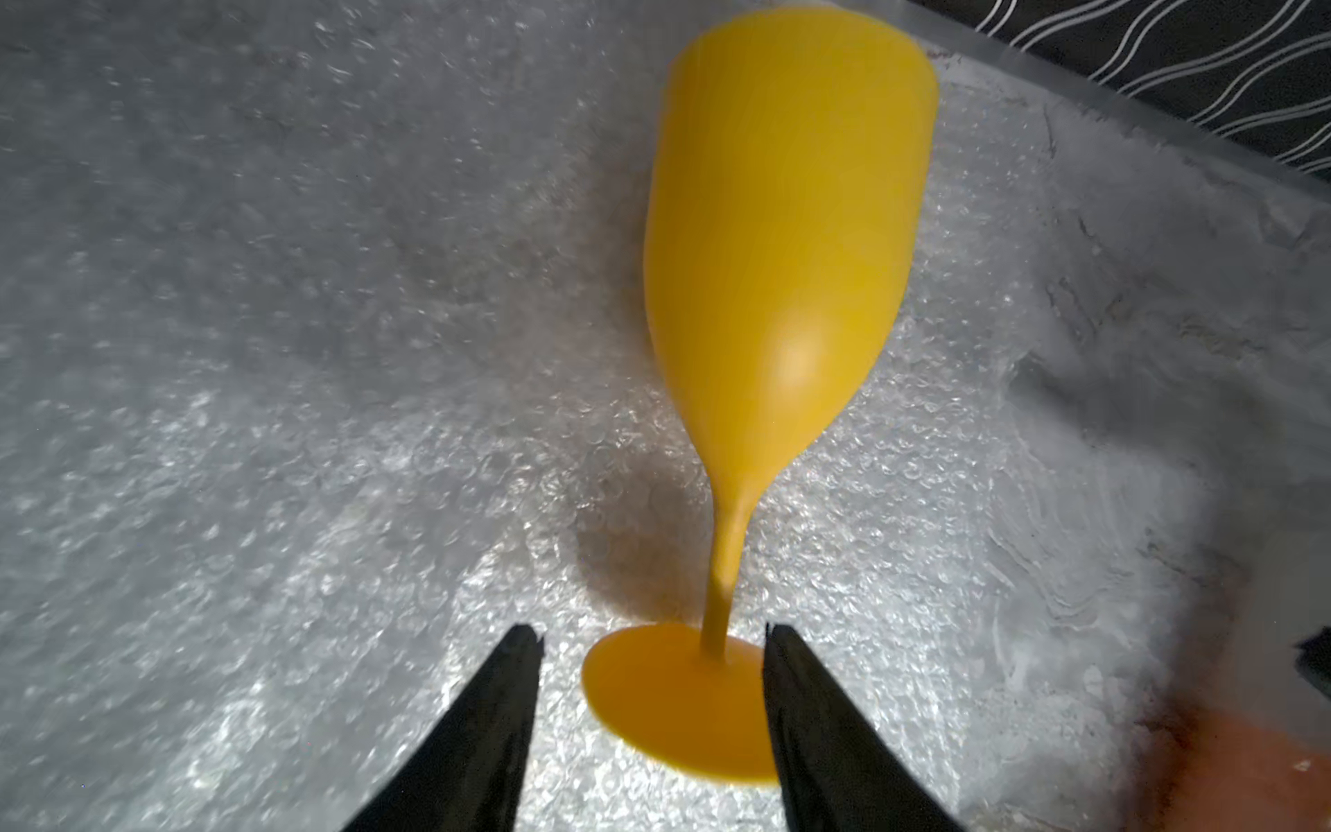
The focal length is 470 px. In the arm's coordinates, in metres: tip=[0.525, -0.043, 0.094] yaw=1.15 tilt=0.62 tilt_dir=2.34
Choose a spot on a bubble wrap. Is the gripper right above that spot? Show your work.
Bubble wrap: pixel (344, 443)
Going straight down, the gripper lands at: (604, 569)
Gap right in the picture ≈ -0.085 m
Gap up in the picture ≈ 0.044 m
Picture right, in the arm's axes = (cos(yaw), sin(yaw)) = (cos(1.15), sin(1.15)) = (0.408, 0.913)
Picture up, in the arm's axes = (-sin(yaw), cos(yaw)) = (-0.913, 0.408)
Move = gap right × picture right + gap up × picture up = -0.085 × (0.408, 0.913) + 0.044 × (-0.913, 0.408) = (-0.075, -0.060) m
Goal = tip + move = (0.525, -0.043) + (-0.075, -0.060) = (0.450, -0.103) m
Distance to move = √((-0.075)² + (-0.060)²) = 0.096 m
Lined up (within 0.02 m)? 0.096 ≥ 0.02, so no
